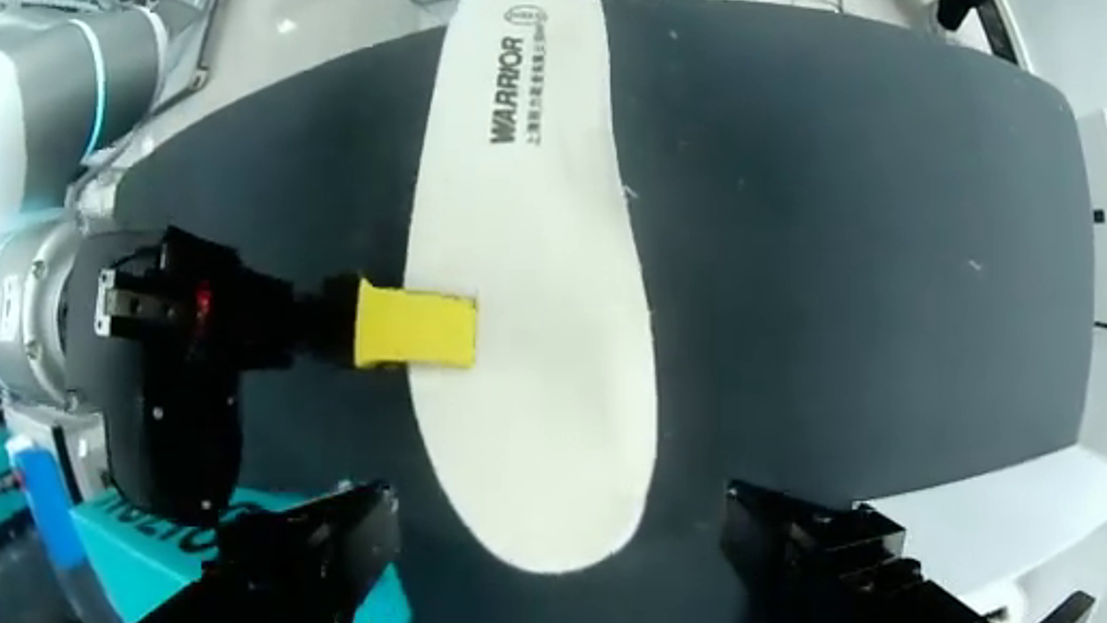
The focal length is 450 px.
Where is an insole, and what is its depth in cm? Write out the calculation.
Location: (540, 437)
Edge pixels: (405, 279), (638, 265)
Size in pixels = √((638 − 405)² + (279 − 265)²) = 233 px
Real size ≈ 7.9 cm
Distance = focal length × real size / size in pixels = 450 × 7.9 / 233 = 15.3 cm
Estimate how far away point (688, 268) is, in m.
0.287
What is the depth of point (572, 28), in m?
0.154
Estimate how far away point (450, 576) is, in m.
0.346
